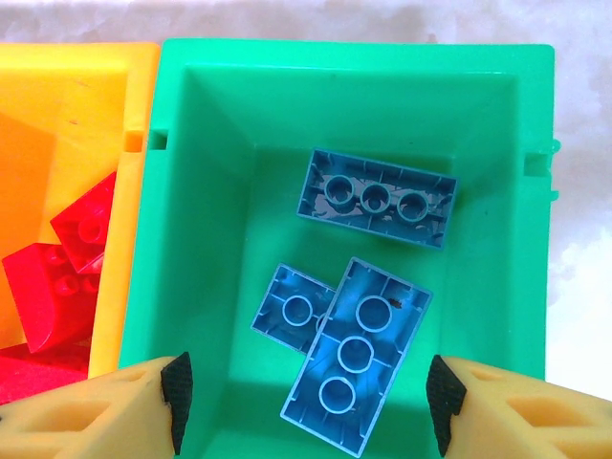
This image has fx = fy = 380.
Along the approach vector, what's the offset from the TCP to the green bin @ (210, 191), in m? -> roughly 0.072 m
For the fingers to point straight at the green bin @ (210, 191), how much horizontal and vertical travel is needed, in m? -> left: 0.038 m; up: 0.023 m
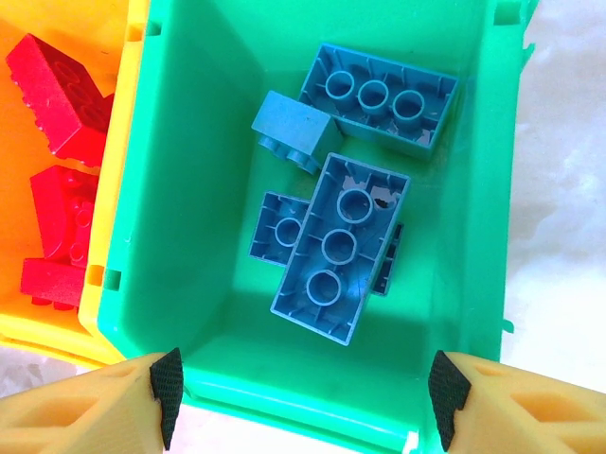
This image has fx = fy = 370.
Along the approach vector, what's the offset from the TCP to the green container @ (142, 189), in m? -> roughly 0.055 m
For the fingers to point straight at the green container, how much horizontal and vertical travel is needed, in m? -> left: 0.056 m; up: 0.029 m
